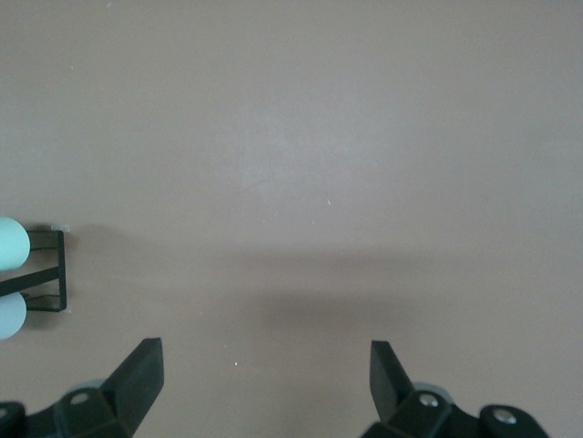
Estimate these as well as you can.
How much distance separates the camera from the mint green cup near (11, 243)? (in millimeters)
approx. 468 mm

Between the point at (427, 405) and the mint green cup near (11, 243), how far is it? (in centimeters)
approx. 55.6 cm

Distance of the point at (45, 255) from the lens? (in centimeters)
approx. 56.8 cm

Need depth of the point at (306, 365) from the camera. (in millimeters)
approx. 566 mm

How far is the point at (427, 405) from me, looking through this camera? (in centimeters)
approx. 10.1 cm

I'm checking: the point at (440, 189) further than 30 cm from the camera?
yes

